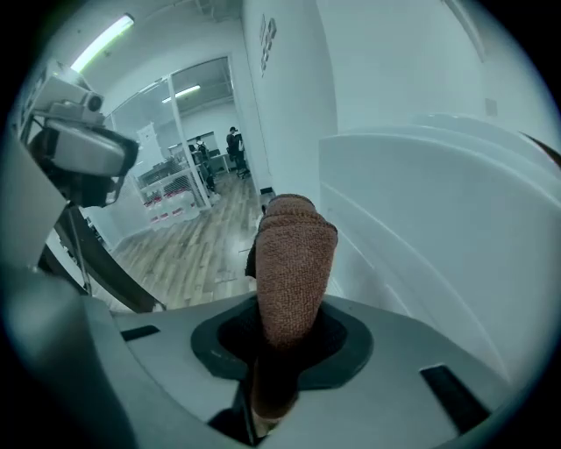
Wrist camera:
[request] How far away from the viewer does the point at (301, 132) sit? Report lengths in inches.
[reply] 18.3
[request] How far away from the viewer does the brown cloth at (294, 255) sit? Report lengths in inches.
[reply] 2.8
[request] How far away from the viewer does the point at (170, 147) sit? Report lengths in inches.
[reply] 62.2
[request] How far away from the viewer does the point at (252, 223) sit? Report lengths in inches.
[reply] 63.3
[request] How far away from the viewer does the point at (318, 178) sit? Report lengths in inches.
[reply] 17.4
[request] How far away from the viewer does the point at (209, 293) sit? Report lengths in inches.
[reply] 34.7
